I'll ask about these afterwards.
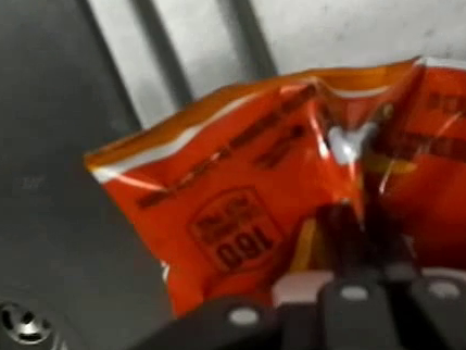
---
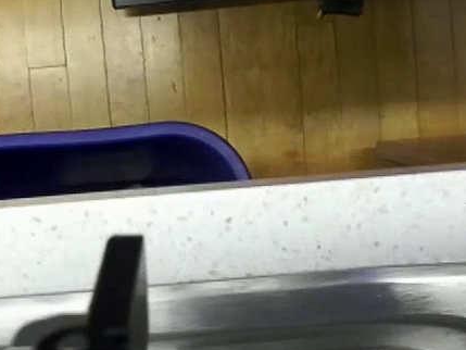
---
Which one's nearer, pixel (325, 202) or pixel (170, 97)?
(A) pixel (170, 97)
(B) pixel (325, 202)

B

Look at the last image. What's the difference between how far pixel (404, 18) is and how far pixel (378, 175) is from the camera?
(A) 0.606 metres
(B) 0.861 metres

B

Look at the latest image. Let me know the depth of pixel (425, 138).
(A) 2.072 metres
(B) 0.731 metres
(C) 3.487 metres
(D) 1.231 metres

D

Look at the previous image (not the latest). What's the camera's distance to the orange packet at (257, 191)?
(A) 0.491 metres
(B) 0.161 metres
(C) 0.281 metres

B

